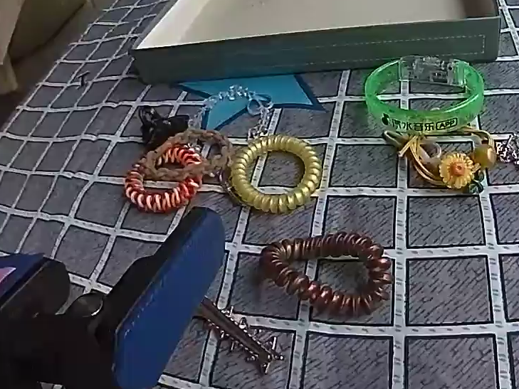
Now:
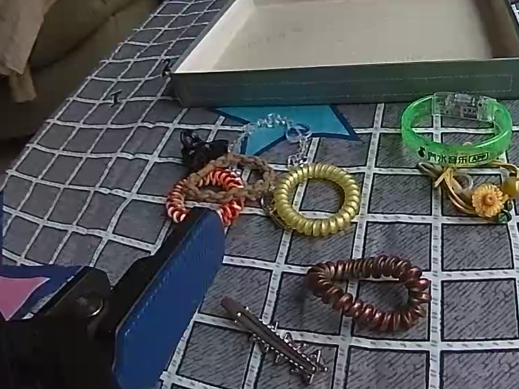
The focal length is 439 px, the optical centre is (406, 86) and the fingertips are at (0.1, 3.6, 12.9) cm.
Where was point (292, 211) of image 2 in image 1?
[249, 187]
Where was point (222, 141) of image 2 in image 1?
[183, 117]
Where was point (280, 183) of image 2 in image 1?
[238, 157]
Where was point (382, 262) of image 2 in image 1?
[341, 240]
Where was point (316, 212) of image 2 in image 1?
[275, 187]
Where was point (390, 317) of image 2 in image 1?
[349, 300]
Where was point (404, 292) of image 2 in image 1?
[365, 272]
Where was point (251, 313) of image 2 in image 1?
[206, 297]
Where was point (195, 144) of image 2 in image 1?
[154, 120]
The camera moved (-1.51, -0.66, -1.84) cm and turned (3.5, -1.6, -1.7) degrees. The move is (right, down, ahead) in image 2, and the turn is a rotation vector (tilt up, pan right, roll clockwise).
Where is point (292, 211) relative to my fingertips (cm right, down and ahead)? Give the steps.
In image 1: (249, 187)
Lens distortion: too large to triangulate
Depth by eye ≈ 24.1 cm
Right of the camera ≈ -6.6 cm
Down from the camera ≈ 7.2 cm
From the fingertips = (right, down, depth) - fingertips = (-6.6, 7.2, 24.1) - (0.1, 3.6, 12.9) = (-6.7, 3.6, 11.2) cm
Is that point where the fingertips would close? no
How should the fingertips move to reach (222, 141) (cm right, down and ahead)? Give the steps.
In image 1: (183, 117)
Lens distortion: too large to triangulate
Depth by eye ≈ 30.1 cm
Right of the camera ≈ -13.5 cm
Down from the camera ≈ 4.1 cm
From the fingertips = (right, down, depth) - fingertips = (-13.5, 4.1, 30.1) - (0.1, 3.6, 12.9) = (-13.6, 0.5, 17.2) cm
Is that point where the fingertips would close? no
